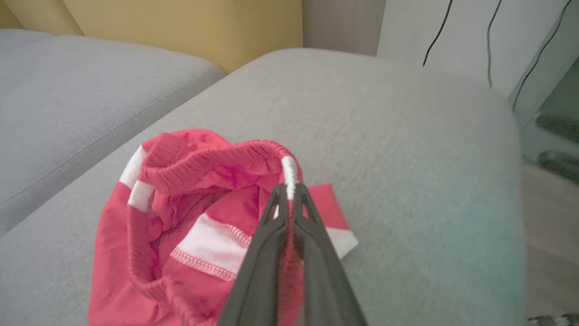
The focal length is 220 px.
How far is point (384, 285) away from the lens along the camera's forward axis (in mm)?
170

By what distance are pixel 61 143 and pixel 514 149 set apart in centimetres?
70.2

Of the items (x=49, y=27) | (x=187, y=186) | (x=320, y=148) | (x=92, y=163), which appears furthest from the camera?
(x=49, y=27)

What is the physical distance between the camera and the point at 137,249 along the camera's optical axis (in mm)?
159

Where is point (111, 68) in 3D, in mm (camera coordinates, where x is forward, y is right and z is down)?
(542, -449, -264)

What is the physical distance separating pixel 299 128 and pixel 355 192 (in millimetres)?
117

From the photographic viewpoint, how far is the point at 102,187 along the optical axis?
0.25 meters

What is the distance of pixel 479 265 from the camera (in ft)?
0.60

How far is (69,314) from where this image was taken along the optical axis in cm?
15.7

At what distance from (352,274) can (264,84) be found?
33.4 cm

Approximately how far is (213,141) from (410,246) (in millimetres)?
191

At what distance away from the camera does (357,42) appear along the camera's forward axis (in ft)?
2.40

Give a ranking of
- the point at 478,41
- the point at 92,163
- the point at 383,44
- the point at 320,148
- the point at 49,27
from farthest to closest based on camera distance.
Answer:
the point at 49,27 → the point at 383,44 → the point at 478,41 → the point at 92,163 → the point at 320,148

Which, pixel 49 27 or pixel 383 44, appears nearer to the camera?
pixel 383 44

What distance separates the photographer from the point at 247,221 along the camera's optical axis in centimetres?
16.1

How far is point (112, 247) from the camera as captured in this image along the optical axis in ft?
0.51

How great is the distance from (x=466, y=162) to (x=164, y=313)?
32.6 centimetres

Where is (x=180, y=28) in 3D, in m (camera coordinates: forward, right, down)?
(0.608, -0.306, -0.406)

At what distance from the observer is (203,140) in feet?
0.61

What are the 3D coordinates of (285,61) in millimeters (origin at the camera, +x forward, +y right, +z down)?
(468, -9, -236)

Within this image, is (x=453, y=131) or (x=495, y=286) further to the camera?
(x=453, y=131)

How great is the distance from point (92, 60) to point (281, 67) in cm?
56.3

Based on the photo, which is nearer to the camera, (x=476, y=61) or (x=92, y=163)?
(x=92, y=163)
